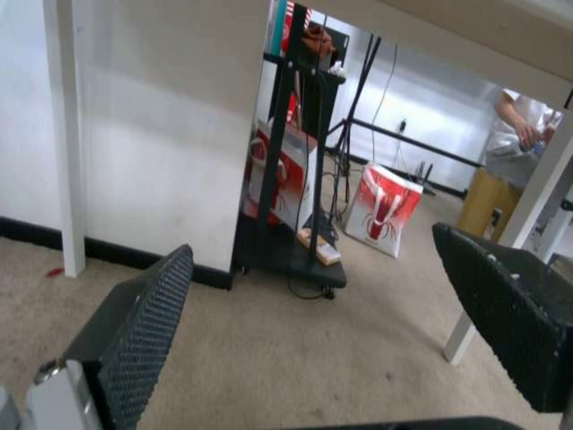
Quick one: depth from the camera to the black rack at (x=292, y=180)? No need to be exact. About 1.01 m from the camera.
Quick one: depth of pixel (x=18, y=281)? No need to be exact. About 0.73 m from the camera.
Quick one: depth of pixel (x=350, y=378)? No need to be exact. About 0.80 m from the camera.
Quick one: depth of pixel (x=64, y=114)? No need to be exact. About 0.64 m from the camera.
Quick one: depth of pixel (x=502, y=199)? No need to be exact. About 1.77 m from the camera.
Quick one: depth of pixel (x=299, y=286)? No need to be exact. About 1.05 m from the camera.
